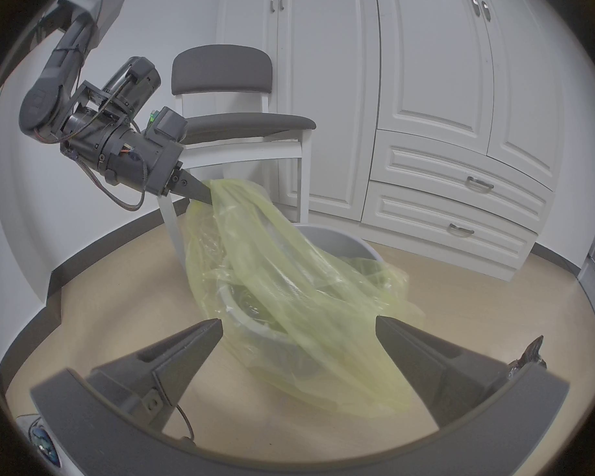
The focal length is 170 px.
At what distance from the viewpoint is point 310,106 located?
0.536 m

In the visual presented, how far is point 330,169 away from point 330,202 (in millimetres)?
141

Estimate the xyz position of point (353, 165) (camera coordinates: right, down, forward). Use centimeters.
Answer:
(21.1, -26.9, 58.3)

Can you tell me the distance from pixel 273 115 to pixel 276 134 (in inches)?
8.44

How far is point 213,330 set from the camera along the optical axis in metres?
0.078

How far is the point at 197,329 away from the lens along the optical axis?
0.070 metres

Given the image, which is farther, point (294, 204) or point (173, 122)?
point (294, 204)

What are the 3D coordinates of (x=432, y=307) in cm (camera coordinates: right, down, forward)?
(40.8, 20.9, 40.4)

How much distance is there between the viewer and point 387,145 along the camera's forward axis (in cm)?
49.0

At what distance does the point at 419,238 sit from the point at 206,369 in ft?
2.632

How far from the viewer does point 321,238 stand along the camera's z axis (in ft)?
1.046

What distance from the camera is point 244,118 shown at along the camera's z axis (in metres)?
0.271

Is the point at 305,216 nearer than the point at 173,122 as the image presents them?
No

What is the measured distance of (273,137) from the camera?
51.8cm

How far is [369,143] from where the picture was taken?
0.515 metres

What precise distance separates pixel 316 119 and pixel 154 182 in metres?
0.629

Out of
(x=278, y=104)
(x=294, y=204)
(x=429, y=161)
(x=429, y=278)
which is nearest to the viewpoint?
(x=429, y=161)

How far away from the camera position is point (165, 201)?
28.7cm

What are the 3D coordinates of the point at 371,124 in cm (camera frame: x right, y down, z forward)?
(25.4, -38.6, 48.3)

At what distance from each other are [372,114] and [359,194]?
29.7 cm

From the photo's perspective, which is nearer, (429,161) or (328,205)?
(429,161)

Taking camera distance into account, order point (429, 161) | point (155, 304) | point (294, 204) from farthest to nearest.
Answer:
1. point (294, 204)
2. point (429, 161)
3. point (155, 304)

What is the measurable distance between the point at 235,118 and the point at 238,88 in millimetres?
414
